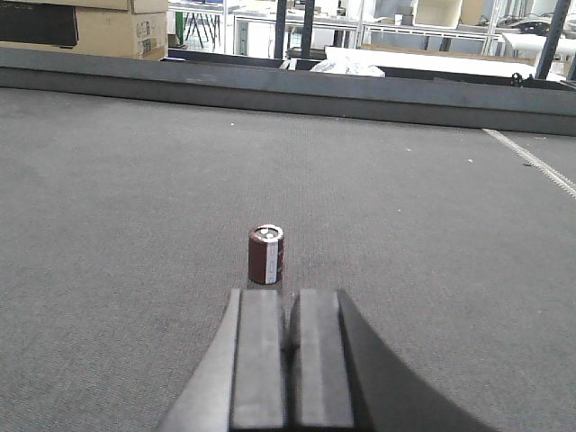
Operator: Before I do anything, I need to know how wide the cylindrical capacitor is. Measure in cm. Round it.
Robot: 3
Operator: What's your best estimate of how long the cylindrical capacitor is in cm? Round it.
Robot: 5
